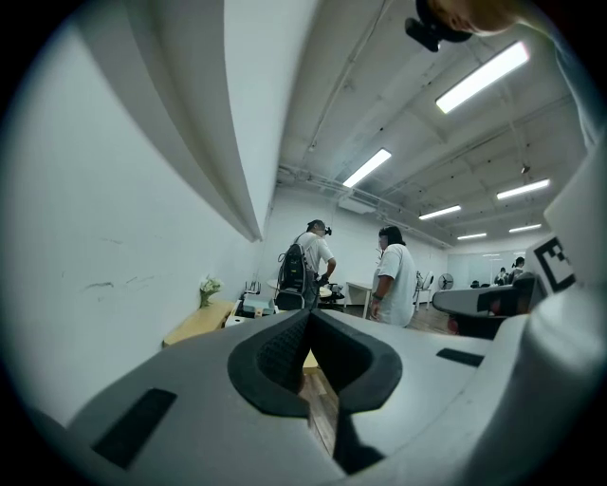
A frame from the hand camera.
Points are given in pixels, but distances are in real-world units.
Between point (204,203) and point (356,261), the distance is 4.00 metres.
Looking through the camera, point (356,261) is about 3.98 metres away.
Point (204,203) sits 0.57 metres from the camera.
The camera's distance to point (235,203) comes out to 1.01 metres.
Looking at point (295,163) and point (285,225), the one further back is point (285,225).
